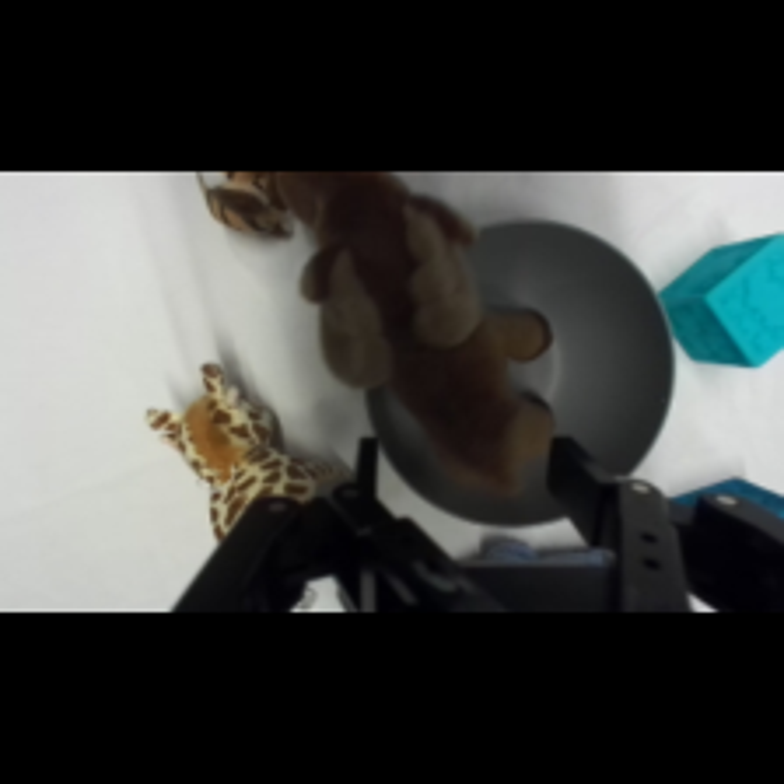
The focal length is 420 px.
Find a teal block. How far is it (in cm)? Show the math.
Location: (729, 309)
Edges: (722, 250), (722, 362)
Size in the image = 362 - 250 = 112 px
True size ≈ 7.1 cm
Depth = focal length * true size / size in the image = 420 * 7.1 / 112 = 26.6 cm
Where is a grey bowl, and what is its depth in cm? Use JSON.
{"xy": [607, 376], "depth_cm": 28.1}
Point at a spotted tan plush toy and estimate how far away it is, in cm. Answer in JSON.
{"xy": [229, 442], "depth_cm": 25.0}
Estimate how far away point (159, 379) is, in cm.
29.8
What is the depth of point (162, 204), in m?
0.28
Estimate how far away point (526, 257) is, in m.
0.26
